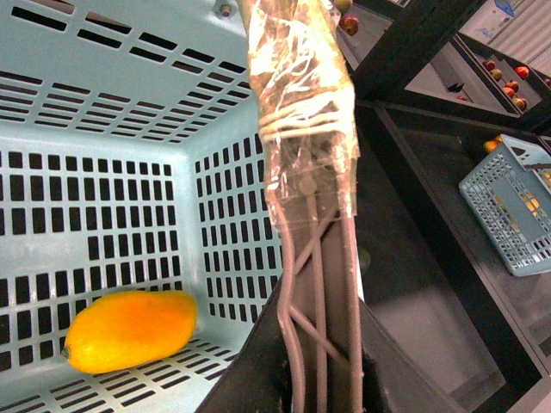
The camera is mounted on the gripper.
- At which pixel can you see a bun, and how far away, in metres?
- There isn't a bun in this view.
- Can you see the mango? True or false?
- true
